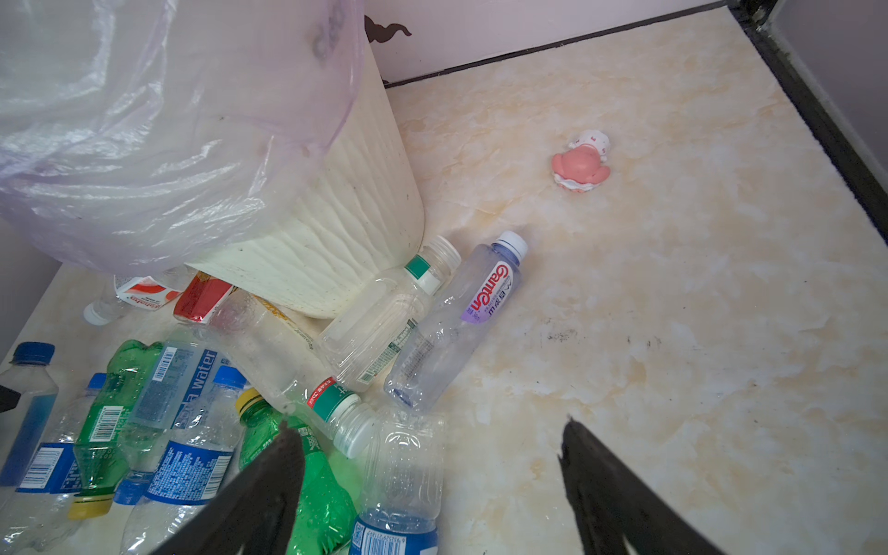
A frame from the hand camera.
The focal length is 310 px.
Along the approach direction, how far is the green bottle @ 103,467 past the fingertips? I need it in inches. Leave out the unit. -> 5.3
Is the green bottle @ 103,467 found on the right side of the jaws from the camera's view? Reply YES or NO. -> NO
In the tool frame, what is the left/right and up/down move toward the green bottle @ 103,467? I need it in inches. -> left: 13.5, down: 9.0
